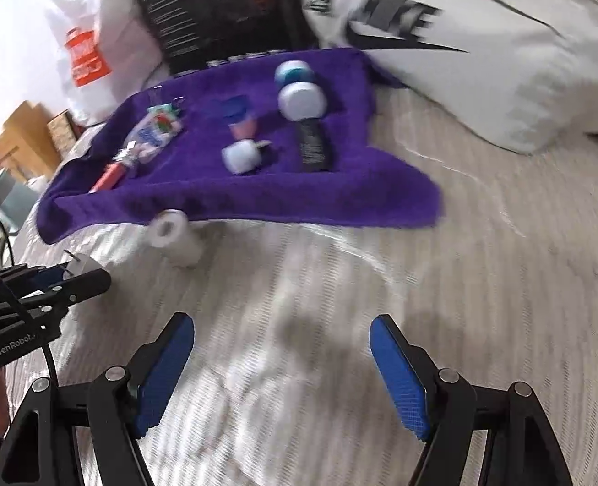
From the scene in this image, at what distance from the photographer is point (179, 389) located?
0.459 feet

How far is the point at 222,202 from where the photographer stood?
0.18 meters

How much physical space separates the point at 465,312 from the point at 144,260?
0.23 m

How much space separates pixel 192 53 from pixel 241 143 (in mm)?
273

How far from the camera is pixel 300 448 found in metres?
0.11

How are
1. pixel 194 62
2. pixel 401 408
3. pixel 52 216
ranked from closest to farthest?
1. pixel 401 408
2. pixel 52 216
3. pixel 194 62

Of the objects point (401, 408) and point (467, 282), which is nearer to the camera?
point (401, 408)

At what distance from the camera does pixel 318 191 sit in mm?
155

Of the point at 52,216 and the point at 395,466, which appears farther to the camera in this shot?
the point at 52,216

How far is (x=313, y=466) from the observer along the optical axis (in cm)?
10.7

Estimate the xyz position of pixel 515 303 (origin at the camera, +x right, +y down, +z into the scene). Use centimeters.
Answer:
(12.9, 3.5, 12.7)

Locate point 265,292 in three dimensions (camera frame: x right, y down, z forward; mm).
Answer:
(-20, 30, 165)

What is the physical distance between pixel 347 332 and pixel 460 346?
6.4 cm

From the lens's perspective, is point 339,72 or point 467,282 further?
point 339,72

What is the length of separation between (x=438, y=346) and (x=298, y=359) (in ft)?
0.25

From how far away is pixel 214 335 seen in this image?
156 millimetres

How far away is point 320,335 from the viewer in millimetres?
145

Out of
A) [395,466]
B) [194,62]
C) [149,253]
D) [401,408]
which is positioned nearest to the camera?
[401,408]

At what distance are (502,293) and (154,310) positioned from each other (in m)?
0.22

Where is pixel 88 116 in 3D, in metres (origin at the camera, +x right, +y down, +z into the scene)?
(-0.382, -0.234, 0.371)

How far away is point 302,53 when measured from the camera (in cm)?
26.0

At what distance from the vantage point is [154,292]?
0.18 meters

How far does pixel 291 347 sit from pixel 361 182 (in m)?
0.10
